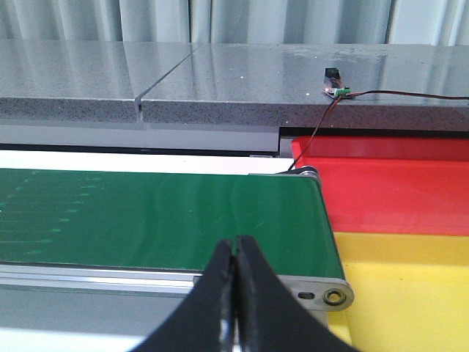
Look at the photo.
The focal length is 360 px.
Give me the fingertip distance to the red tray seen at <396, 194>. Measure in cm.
43 centimetres
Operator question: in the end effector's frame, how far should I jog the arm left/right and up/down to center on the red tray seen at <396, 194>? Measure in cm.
right: 21 centimetres, down: 13 centimetres
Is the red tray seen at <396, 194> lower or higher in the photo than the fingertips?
higher
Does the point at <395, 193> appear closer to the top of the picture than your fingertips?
yes
